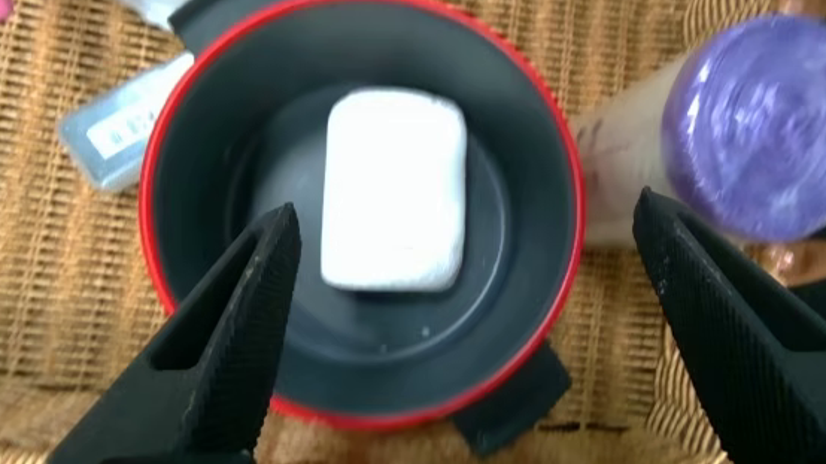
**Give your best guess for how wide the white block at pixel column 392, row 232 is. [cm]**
5.2

